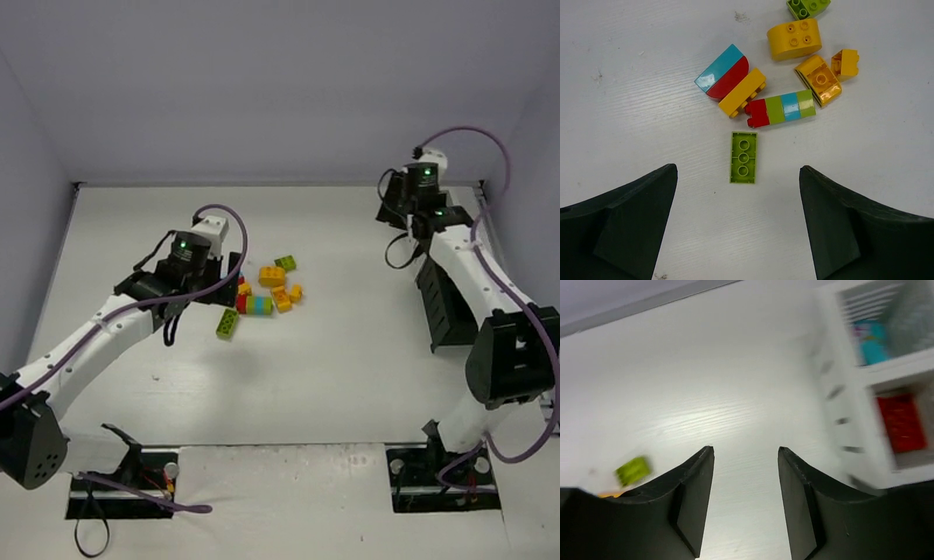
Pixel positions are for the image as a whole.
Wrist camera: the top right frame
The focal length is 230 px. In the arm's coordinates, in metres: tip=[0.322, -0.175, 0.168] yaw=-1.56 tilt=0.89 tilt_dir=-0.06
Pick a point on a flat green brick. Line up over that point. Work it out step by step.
Flat green brick: pixel (743, 157)
Where the gripper would land: (730, 158)
Offset right in the picture: about 0.016 m
Offset up in the picture: about 0.001 m
Picture right, in the arm's axes = (cos(yaw), sin(yaw)) = (cos(-1.56), sin(-1.56)) = (0.011, -1.000)
Picture up, in the arm's axes = (-sin(yaw), cos(yaw)) = (1.000, 0.011)
Move = offset right * picture right + offset up * picture up = 0.016 * (0.011, -1.000) + 0.001 * (1.000, 0.011) = (0.001, -0.016) m
New position = tip + move = (0.322, -0.175) + (0.001, -0.016) = (0.323, -0.191) m
Length of the move = sqrt(0.001^2 + (-0.016)^2) = 0.016 m
Lined up to begin with (within 0.02 m)? 0.016 < 0.02, so yes
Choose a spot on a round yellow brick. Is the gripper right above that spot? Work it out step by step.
Round yellow brick: pixel (794, 38)
Where the gripper would land: (730, 158)
Offset right in the picture: about 0.069 m
Offset up in the picture: about 0.136 m
Picture right, in the arm's axes = (cos(yaw), sin(yaw)) = (cos(-1.56), sin(-1.56)) = (0.011, -1.000)
Picture up, in the arm's axes = (-sin(yaw), cos(yaw)) = (1.000, 0.011)
Move = offset right * picture right + offset up * picture up = 0.069 * (0.011, -1.000) + 0.136 * (1.000, 0.011) = (0.137, -0.068) m
New position = tip + move = (0.322, -0.175) + (0.137, -0.068) = (0.459, -0.243) m
Length of the move = sqrt(0.137^2 + (-0.068)^2) = 0.153 m
Lined up (within 0.02 m)? 0.153 >= 0.02, so no
